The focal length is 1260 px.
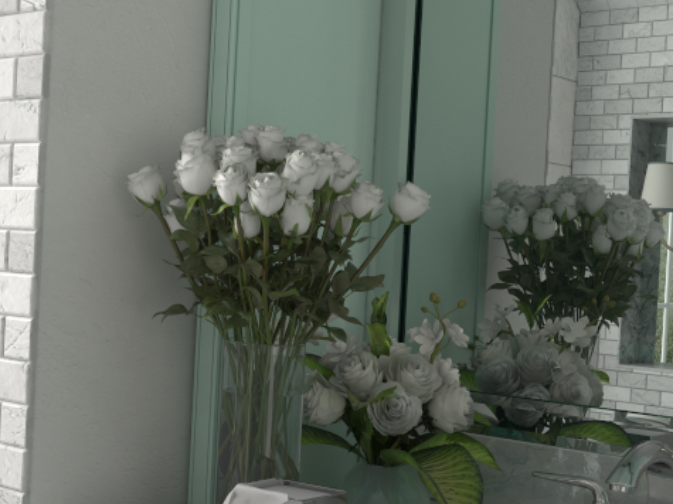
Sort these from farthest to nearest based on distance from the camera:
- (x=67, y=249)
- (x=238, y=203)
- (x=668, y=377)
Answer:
(x=668, y=377) → (x=67, y=249) → (x=238, y=203)

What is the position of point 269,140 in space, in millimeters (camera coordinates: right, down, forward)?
(-102, -169, 1914)

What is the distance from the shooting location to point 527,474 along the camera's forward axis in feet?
7.34

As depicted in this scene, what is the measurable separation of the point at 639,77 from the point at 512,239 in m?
0.36

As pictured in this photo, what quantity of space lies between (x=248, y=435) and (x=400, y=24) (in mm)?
924

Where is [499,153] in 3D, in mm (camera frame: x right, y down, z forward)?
(292, -178, 2311)

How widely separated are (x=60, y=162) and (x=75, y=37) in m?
0.20

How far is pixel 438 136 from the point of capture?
2389 millimetres

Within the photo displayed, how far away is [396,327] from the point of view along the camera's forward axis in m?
2.42

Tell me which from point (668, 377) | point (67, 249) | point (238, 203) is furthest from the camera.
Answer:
point (668, 377)

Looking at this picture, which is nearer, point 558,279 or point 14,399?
point 14,399

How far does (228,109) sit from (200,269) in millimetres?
362

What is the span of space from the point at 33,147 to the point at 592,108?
96cm

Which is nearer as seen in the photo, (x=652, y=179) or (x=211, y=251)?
(x=211, y=251)

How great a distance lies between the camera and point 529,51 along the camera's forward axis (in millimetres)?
2282

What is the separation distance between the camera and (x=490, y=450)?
2284 millimetres

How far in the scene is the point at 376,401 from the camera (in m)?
2.02

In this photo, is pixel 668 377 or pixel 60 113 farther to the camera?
pixel 668 377

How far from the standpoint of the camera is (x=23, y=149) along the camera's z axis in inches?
74.6

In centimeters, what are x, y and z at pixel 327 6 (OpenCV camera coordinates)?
(-2, -45, 233)

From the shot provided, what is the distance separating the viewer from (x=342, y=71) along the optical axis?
2.37 meters

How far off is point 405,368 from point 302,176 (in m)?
0.44

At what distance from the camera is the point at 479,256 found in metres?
2.33
